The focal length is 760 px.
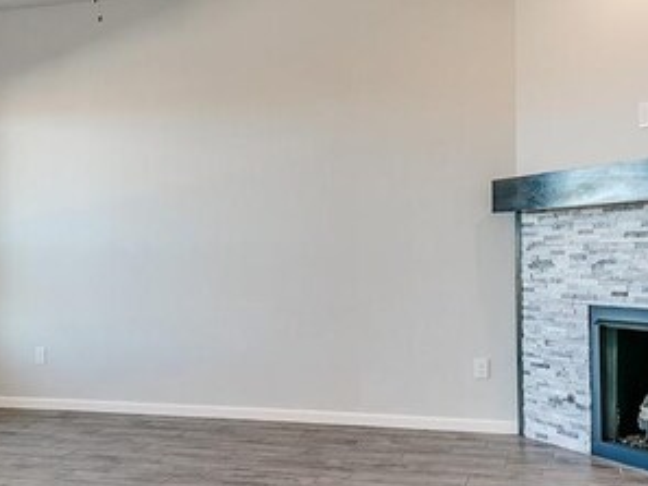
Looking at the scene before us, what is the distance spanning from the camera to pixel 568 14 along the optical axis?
13.9ft

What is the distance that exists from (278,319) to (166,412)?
1035 millimetres

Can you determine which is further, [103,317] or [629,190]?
[103,317]

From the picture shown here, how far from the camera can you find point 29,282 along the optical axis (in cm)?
556

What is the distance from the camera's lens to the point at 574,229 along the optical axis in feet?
13.7

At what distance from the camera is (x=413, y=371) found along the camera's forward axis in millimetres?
4791

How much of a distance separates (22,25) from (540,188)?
3867 millimetres

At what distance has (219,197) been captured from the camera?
5.16m

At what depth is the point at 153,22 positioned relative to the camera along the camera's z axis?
5.29 m

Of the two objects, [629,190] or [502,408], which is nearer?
[629,190]

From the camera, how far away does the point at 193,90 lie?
520cm

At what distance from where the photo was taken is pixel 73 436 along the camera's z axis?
4663 millimetres

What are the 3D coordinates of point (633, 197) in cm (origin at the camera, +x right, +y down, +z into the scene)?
(149, -22, 366)

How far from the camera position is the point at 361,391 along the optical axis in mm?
4889

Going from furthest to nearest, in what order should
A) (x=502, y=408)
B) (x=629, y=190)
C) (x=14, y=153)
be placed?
(x=14, y=153), (x=502, y=408), (x=629, y=190)

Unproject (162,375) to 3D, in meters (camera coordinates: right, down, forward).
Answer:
(-1.11, 0.92, 5.28)

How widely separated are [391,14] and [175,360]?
271 cm

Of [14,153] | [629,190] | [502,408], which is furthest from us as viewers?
[14,153]

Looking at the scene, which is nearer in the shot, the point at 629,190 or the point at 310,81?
the point at 629,190

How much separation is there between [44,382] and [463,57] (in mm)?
3682

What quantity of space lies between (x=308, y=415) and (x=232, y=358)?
25.3 inches

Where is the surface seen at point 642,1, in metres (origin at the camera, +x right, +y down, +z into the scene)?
(1.60, -1.21, 3.81)

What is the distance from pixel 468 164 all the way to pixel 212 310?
1948 millimetres
